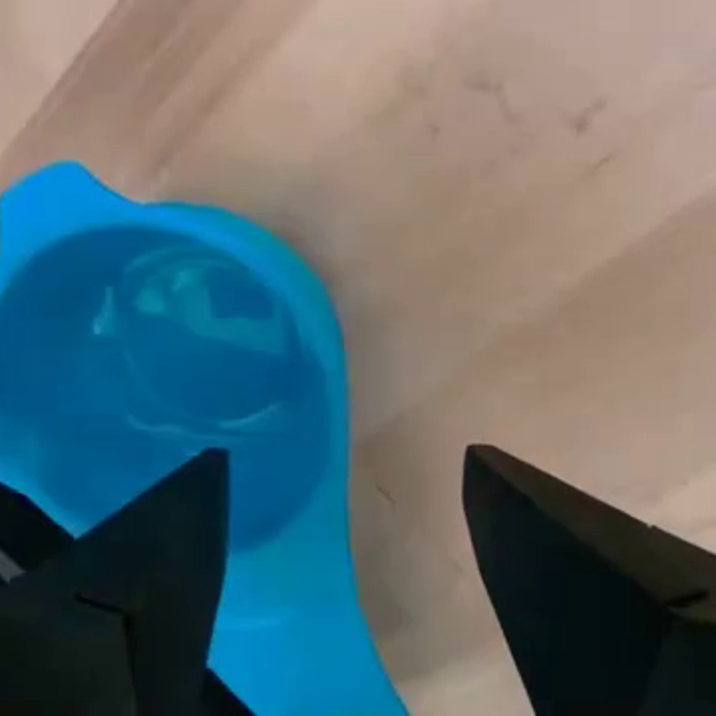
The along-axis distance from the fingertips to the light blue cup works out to 36 mm.
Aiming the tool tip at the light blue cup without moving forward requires 38 mm to the left and 14 mm up.
